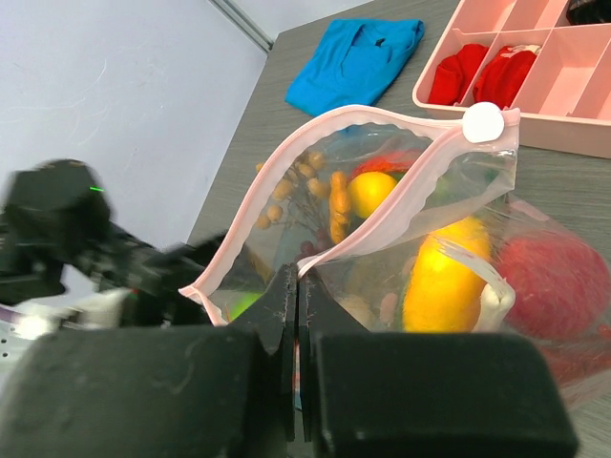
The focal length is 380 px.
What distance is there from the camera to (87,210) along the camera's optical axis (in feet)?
0.94

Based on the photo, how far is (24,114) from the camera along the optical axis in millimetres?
698

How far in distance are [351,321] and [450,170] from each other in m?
0.10

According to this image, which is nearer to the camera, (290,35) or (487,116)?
(487,116)

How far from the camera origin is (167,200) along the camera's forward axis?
91.1cm

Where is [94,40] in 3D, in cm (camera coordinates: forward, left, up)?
(75.2, 43.3, 38.3)

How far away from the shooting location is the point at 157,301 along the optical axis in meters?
0.30

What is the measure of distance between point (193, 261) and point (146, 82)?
0.69 metres

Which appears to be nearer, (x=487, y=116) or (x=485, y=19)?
(x=487, y=116)

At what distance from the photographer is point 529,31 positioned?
42.0 cm

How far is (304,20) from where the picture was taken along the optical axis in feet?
2.91

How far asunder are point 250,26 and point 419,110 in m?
0.61

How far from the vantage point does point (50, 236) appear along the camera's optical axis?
0.29 metres

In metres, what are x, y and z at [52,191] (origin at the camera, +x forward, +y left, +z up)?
(0.282, 0.195, 0.029)

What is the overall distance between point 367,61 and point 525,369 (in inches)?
27.58

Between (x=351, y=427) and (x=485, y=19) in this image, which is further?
(x=485, y=19)

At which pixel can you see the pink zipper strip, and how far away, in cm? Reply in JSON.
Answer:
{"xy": [401, 205], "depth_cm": 14.5}

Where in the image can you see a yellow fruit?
(442, 279)

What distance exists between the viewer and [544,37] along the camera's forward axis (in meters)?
0.41
